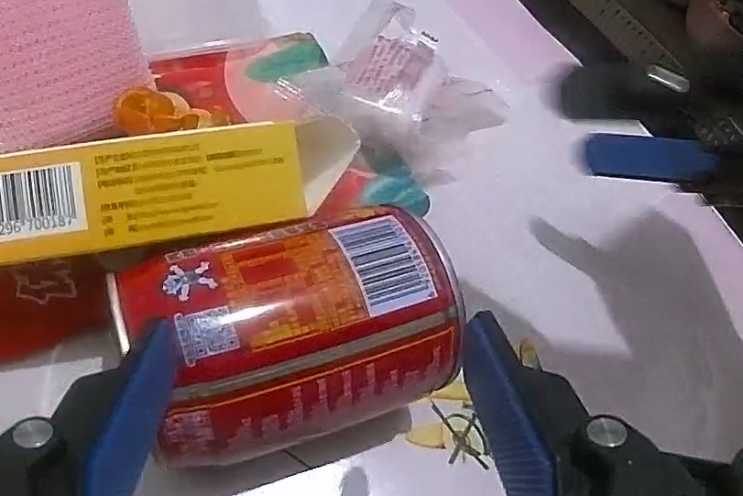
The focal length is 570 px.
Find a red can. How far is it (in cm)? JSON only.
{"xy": [316, 327], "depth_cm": 13.3}
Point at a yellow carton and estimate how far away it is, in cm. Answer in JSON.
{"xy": [51, 203], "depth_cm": 13.6}
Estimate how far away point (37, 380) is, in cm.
16.4
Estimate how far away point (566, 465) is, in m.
0.07
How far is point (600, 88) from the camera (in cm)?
14.1
